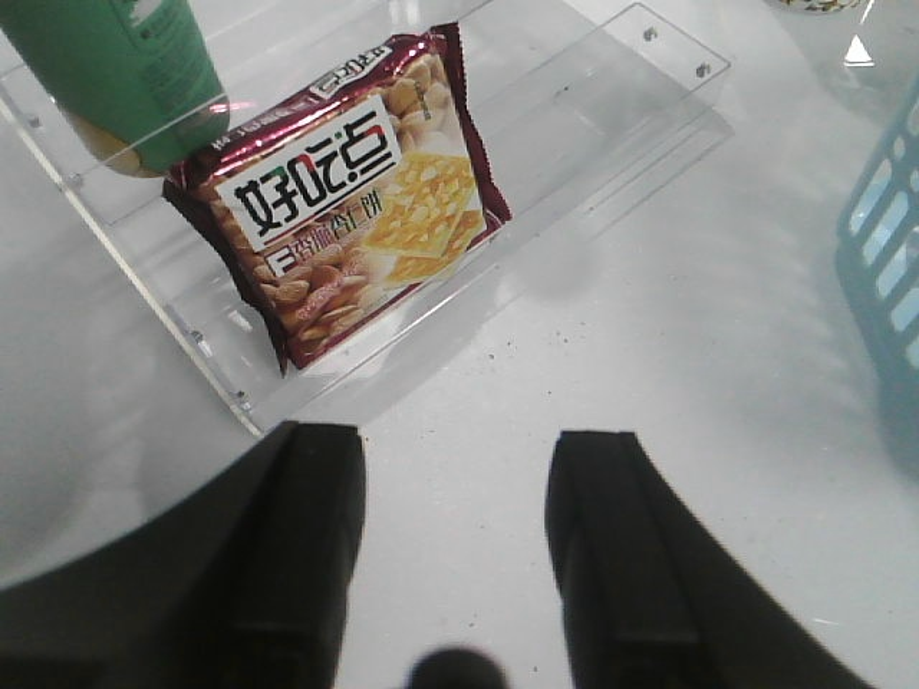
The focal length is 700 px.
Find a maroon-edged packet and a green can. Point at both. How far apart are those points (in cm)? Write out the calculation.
Maroon-edged packet: pixel (349, 194), depth ≈ 31.5 cm
Green can: pixel (125, 68), depth ≈ 26.4 cm
Gap across the image ≈ 8.4 cm
Depth gap = 31.5 - 26.4 = 5.1 cm
Straight-line distance = √(gap across the image² + depth gap²) = √(8.4² + 5.1²) = 9.8 cm
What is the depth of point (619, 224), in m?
0.41
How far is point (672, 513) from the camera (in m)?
0.09
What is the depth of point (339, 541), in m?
0.09
